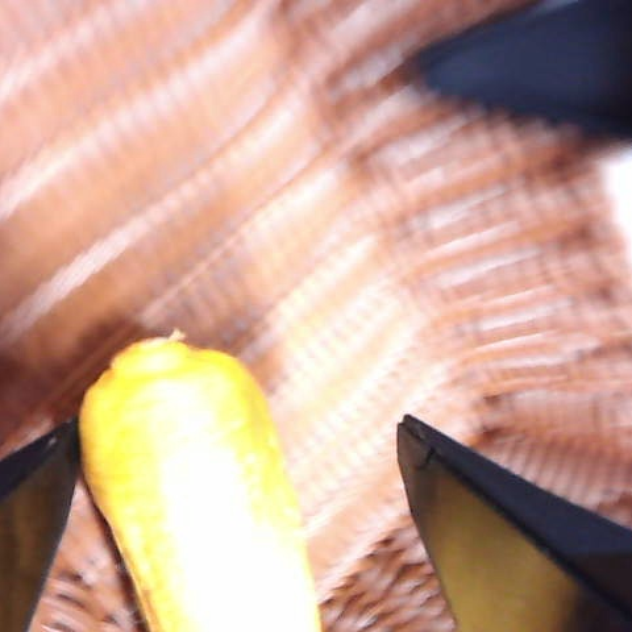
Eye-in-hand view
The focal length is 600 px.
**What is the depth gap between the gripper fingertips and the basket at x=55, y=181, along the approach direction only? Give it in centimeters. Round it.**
4

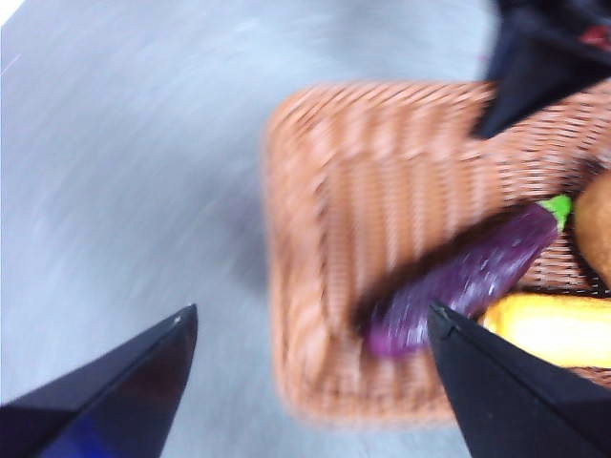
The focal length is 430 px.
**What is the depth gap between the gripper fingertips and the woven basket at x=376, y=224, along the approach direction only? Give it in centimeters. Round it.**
18

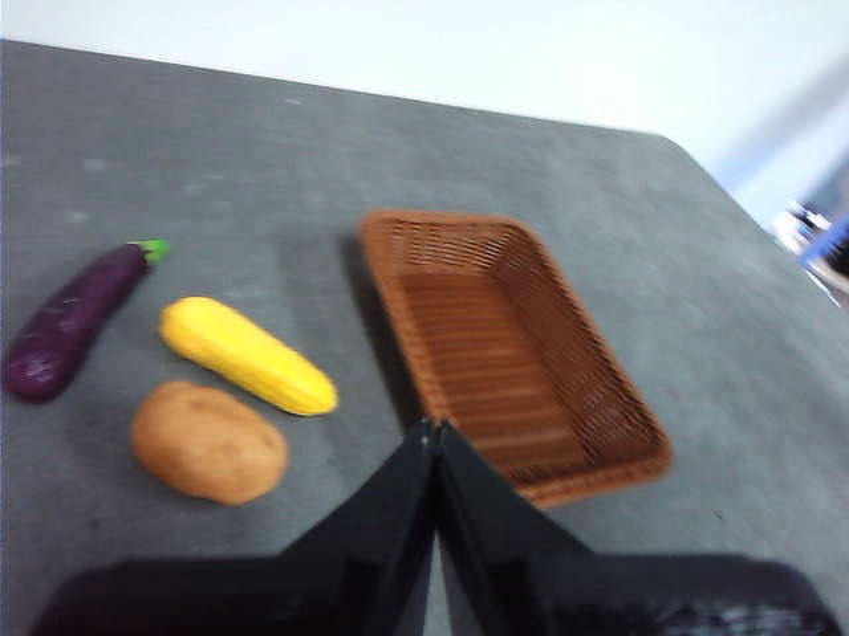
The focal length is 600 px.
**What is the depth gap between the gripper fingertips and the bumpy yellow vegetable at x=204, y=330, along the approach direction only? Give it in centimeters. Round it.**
27

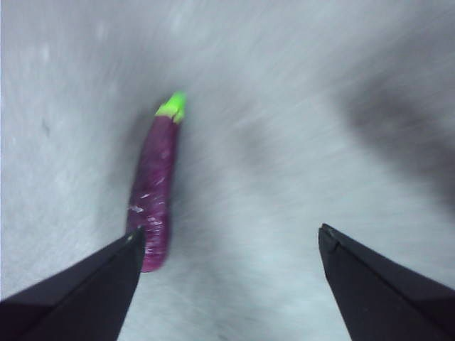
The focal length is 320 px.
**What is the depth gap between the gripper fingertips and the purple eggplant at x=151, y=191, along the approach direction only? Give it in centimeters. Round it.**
14

